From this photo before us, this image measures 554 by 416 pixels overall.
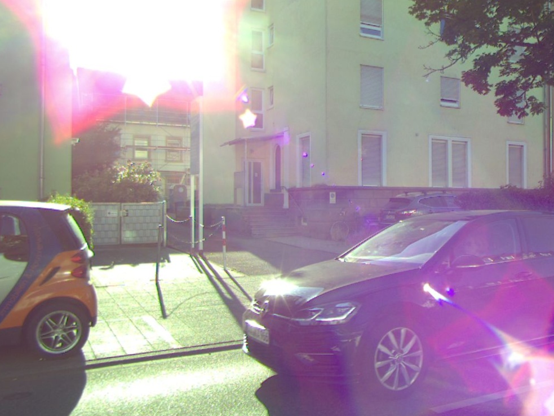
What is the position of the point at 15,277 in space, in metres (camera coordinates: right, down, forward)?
(-2.57, 0.66, 5.89)

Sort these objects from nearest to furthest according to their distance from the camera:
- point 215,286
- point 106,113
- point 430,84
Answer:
point 215,286, point 430,84, point 106,113

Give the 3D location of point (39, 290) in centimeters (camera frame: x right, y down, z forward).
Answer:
(-235, 79, 592)

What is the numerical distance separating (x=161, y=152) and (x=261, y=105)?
86.6ft

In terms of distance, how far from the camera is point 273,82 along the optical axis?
80.6 ft

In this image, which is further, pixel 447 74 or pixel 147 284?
pixel 447 74

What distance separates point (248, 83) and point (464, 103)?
979 centimetres

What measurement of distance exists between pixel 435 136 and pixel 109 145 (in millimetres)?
26237

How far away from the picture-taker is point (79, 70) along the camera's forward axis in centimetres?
5219

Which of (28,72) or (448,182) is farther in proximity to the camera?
(448,182)

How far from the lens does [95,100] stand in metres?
50.0

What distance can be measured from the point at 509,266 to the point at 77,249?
440 centimetres

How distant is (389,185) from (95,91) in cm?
3657

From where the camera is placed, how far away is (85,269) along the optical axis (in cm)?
621

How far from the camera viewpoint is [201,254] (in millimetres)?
15128

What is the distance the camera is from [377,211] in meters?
18.5

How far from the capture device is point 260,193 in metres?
26.0

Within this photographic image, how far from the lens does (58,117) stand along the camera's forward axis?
660 inches

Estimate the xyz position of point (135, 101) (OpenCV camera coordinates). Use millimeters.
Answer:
(-12587, -9200, 51524)

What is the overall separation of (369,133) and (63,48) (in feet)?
35.9

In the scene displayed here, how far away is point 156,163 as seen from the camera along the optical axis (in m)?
50.4

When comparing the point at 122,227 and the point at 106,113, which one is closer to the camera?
the point at 122,227

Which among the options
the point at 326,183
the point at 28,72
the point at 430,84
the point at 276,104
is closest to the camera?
the point at 28,72
